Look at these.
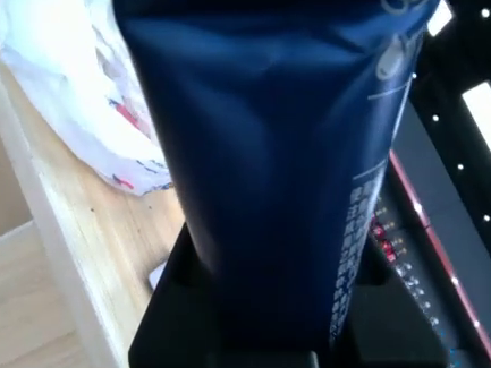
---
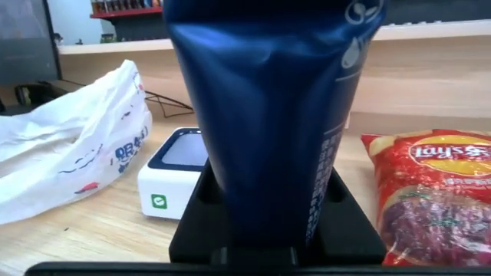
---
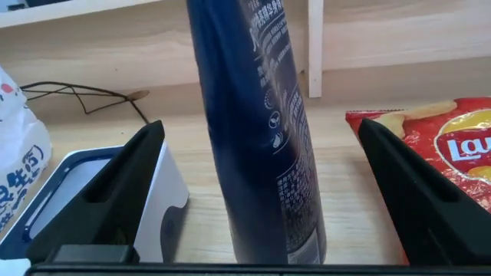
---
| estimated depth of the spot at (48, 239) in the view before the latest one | 0.26 metres. |
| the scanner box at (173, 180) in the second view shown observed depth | 0.26 metres. |
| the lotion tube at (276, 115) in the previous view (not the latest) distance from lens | 0.05 metres. |
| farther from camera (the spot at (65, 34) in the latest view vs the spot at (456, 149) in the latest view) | The spot at (65, 34) in the latest view. |
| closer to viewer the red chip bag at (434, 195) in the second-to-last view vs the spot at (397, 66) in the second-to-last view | The red chip bag at (434, 195) in the second-to-last view. |
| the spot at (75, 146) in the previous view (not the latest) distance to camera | 0.30 metres. |
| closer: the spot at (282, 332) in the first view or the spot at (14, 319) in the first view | The spot at (282, 332) in the first view. |
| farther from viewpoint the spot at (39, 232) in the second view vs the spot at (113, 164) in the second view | The spot at (113, 164) in the second view. |
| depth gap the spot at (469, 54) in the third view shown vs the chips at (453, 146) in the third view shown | 0.22 metres. |
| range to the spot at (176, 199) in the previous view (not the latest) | 0.26 metres. |
